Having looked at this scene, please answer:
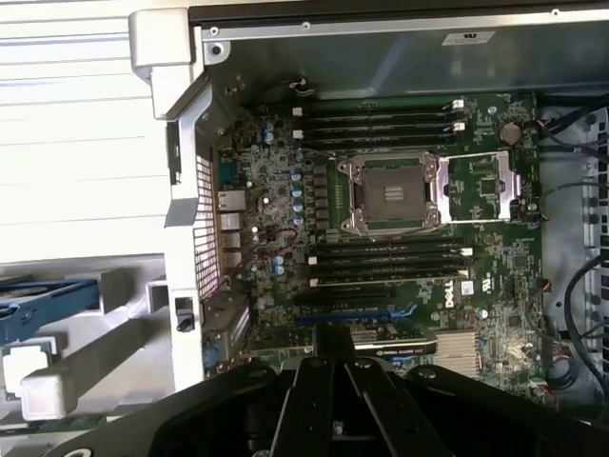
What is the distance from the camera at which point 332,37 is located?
0.21 m

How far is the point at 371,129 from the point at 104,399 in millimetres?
377

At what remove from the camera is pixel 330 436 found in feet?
0.26

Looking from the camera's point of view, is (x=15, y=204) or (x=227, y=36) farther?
(x=15, y=204)

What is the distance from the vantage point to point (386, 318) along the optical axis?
34.4cm

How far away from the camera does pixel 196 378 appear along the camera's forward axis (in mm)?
212

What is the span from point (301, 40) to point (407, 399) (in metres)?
0.19

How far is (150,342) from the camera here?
379 millimetres

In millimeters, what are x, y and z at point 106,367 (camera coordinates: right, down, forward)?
(-161, 109, 301)

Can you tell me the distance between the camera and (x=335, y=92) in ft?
1.12

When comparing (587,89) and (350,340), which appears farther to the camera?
(587,89)

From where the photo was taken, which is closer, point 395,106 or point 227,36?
point 227,36

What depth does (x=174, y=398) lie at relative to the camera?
3.81 inches

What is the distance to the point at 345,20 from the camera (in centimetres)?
20.4

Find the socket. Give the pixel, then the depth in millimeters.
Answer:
[394,194], 354 millimeters

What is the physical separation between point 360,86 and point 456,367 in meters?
0.28

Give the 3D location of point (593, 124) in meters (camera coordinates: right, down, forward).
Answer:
(0.287, -0.108, 0.371)
